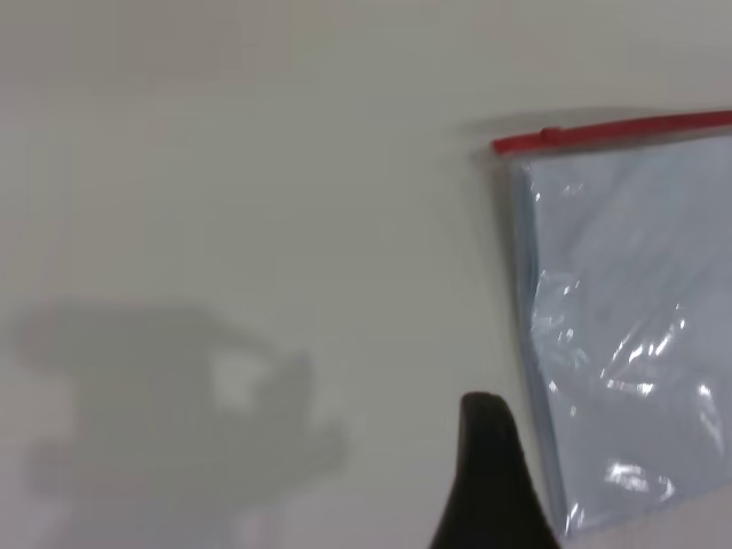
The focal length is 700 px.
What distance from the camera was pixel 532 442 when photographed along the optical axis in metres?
0.413

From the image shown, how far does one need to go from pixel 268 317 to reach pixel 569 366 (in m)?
0.182

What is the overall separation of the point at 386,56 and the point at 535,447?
24.8 centimetres

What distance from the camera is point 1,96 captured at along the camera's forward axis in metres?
0.355

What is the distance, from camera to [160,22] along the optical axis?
15.07 inches

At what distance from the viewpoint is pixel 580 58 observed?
17.81 inches

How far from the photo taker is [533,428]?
41.4 cm

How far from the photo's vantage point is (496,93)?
1.423 ft

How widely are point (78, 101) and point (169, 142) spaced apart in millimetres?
49

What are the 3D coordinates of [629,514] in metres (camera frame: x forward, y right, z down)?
(0.425, 0.154, 0.139)

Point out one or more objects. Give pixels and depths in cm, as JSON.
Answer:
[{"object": "zipper", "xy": [618, 132], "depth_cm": 44.4}, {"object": "bag", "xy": [629, 332], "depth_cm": 43.5}]

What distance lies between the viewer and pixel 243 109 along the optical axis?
389 mm

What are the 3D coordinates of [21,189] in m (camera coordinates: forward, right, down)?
(0.351, -0.175, -0.047)

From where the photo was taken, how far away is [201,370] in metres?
0.364

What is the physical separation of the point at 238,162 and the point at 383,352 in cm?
13.2
